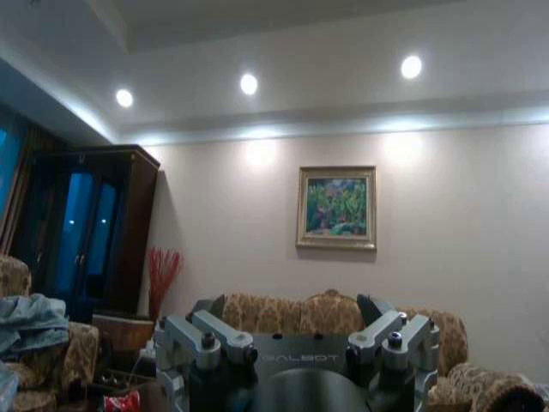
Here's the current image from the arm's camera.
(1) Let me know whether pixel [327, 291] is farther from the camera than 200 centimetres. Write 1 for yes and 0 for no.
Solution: 1
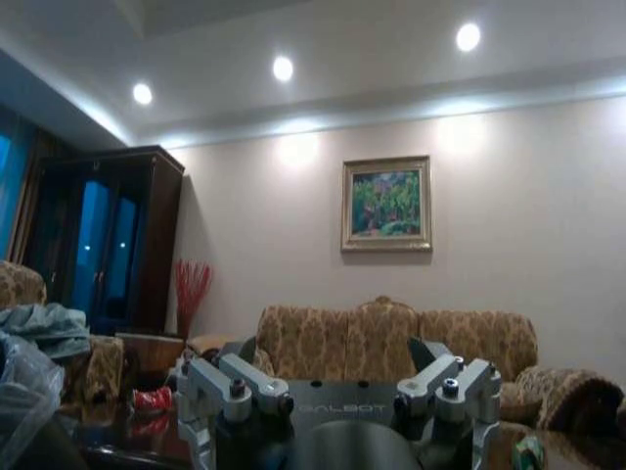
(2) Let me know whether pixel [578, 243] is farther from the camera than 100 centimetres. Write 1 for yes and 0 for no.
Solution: 1
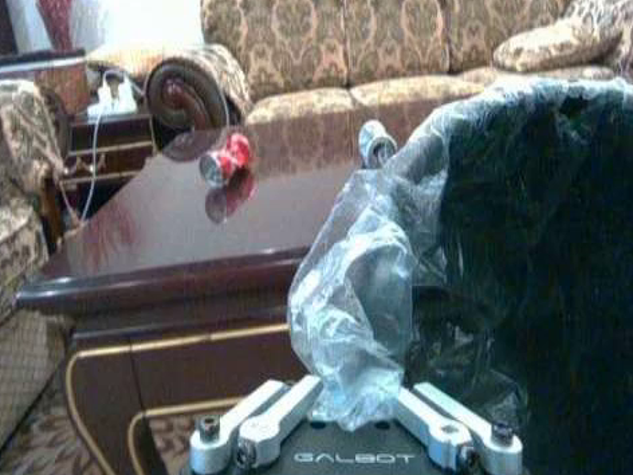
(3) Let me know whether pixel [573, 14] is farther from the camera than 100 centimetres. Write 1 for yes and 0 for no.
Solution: 1
